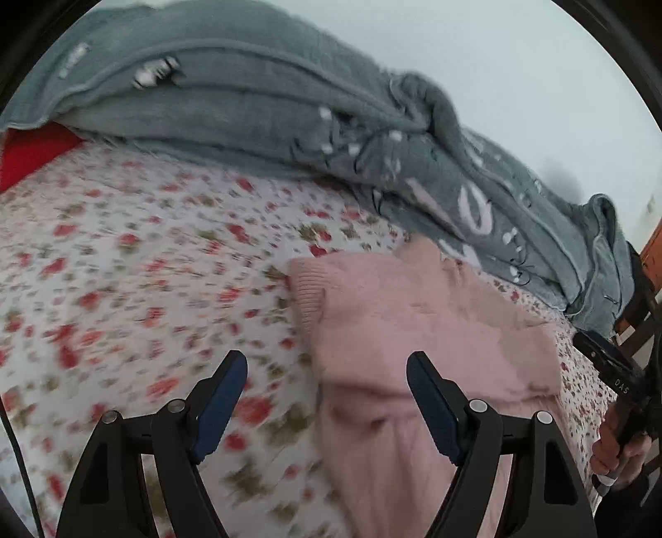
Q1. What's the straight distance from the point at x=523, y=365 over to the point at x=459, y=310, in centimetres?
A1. 11.3

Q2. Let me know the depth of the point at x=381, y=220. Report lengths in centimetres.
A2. 36.0

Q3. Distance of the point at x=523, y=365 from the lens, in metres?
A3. 0.228

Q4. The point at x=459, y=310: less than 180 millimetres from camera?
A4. No.

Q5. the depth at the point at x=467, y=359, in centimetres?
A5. 20.5

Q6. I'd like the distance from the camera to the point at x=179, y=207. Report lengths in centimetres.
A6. 24.0

